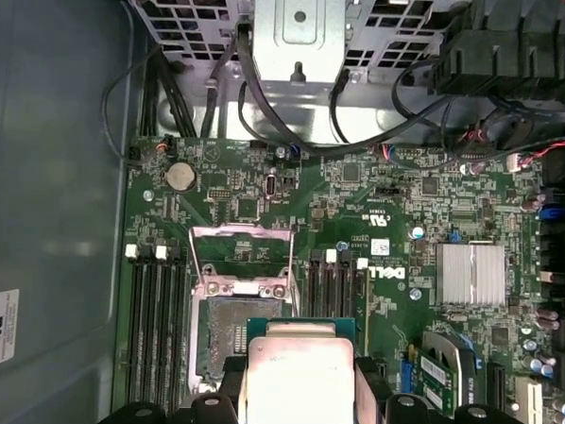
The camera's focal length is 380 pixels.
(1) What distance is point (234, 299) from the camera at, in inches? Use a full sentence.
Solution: Point (234, 299) is at a depth of 10.3 inches.
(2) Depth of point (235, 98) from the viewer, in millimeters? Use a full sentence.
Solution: In camera coordinates, point (235, 98) has a depth of 293 millimeters.
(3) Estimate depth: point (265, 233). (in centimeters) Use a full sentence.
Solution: Point (265, 233) is at a depth of 26.6 centimeters.
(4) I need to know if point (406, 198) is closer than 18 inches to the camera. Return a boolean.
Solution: True
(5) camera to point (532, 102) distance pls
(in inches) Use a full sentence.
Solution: The camera sees point (532, 102) at a depth of 10.5 inches.
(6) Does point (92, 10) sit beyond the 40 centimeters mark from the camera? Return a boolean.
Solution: False
